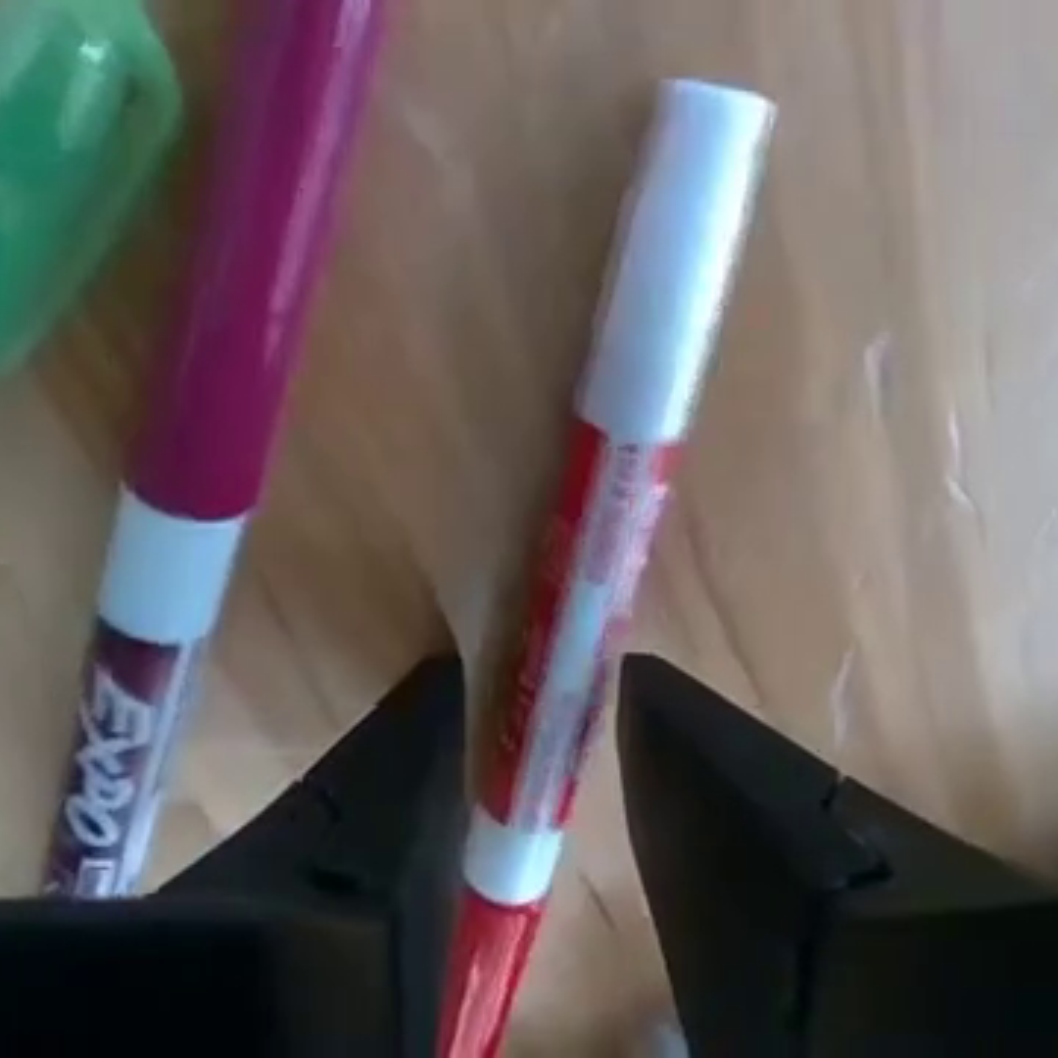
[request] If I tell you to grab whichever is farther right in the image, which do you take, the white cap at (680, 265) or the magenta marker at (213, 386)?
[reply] the white cap
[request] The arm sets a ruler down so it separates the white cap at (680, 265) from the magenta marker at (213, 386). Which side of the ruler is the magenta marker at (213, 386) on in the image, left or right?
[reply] left
